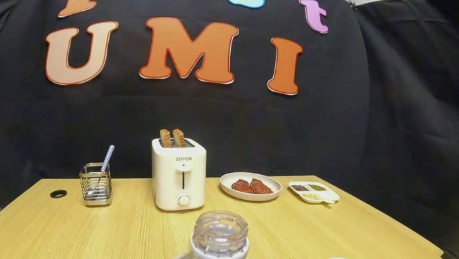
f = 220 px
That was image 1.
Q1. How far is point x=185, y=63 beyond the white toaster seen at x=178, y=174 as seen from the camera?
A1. 32.5 centimeters, approximately.

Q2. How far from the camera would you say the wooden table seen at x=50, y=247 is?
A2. The wooden table seen at x=50, y=247 sits about 22.2 centimeters away.

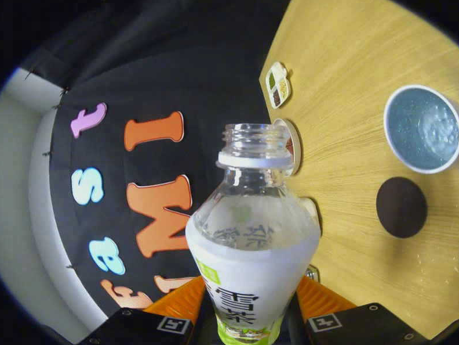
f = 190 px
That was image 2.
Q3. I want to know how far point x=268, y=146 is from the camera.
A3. Point x=268, y=146 sits about 7.4 centimeters away.

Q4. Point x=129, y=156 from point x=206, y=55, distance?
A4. It comes to 74.9 centimeters.

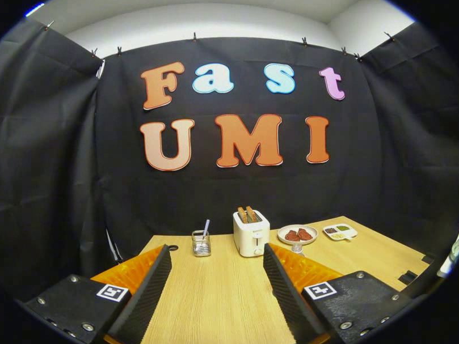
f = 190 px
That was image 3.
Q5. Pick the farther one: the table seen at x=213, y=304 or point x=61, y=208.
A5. My answer is point x=61, y=208.

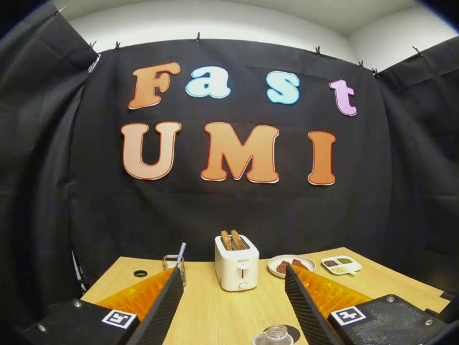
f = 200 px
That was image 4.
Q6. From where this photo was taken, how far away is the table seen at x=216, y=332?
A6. About 31.6 centimeters from the camera.

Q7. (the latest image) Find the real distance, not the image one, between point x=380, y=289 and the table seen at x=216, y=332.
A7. Just about 56.3 centimeters.

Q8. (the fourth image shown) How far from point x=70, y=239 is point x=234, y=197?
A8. I get 82.9 centimeters.

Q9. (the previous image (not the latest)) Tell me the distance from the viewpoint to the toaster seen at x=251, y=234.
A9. I'd estimate 63.0 centimeters.

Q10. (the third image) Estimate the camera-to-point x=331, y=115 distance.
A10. It's about 100.7 centimeters away.

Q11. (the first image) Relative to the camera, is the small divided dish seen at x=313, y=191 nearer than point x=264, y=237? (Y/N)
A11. N

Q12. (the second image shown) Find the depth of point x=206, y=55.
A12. The depth is 87.5 centimeters.

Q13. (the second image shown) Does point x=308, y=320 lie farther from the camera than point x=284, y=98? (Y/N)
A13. N

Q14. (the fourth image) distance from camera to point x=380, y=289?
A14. 42.7 centimeters.

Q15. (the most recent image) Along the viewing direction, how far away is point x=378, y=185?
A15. Depth: 102.6 centimeters.

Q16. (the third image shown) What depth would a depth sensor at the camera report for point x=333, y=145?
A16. 101.6 centimeters.

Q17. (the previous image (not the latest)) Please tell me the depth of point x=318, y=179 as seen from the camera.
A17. Maybe 101.0 centimeters.

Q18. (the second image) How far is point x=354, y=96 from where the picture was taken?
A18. Around 24.8 centimeters.

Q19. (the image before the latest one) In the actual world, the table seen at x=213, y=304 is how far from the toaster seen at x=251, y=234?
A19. roughly 32.1 centimeters

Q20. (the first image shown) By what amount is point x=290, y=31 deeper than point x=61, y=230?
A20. Just about 65.4 centimeters.

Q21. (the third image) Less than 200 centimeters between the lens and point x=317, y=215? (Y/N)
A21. Y

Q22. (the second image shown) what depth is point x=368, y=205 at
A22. That's 24.5 centimeters.

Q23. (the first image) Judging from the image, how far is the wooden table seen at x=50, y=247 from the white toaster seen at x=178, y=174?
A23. It's about 31.0 centimeters.

